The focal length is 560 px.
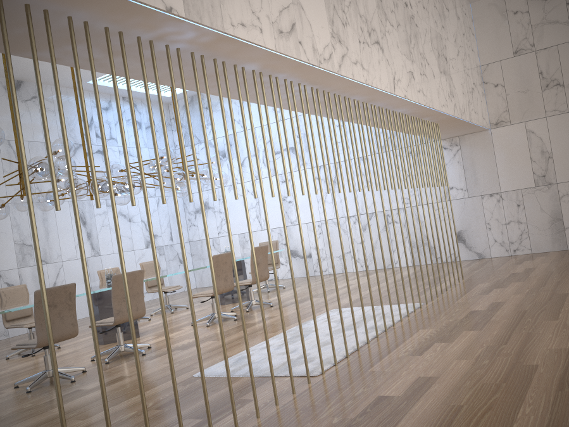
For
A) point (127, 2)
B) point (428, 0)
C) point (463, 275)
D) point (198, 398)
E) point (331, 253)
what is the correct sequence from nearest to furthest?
point (127, 2)
point (198, 398)
point (331, 253)
point (428, 0)
point (463, 275)

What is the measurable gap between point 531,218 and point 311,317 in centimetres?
557

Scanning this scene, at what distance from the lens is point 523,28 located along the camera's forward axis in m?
10.6

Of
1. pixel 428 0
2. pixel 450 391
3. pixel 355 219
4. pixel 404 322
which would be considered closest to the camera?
pixel 450 391

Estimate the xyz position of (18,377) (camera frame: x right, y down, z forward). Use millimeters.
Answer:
(-3044, 1881, 6418)

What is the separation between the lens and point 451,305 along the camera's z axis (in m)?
6.66

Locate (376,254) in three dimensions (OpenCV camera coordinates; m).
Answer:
(2.03, 0.90, 12.32)

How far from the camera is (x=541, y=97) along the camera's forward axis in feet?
34.4

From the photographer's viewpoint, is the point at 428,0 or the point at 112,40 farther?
the point at 428,0

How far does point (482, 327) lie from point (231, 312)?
4.72m

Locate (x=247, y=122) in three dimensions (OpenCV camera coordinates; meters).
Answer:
(-0.90, -2.24, 13.85)

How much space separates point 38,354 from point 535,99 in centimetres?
952

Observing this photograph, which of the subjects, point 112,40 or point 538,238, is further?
point 538,238

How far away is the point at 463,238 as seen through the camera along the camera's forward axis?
11.3m

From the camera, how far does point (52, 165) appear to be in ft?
8.67

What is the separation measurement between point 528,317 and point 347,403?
8.51 feet

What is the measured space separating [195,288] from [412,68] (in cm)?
964

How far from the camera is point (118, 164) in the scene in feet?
30.8

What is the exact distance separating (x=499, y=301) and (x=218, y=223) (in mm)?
9112

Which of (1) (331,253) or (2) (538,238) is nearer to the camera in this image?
(1) (331,253)

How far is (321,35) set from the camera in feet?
15.8

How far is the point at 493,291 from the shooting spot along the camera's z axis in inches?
282

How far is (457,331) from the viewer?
17.4 ft
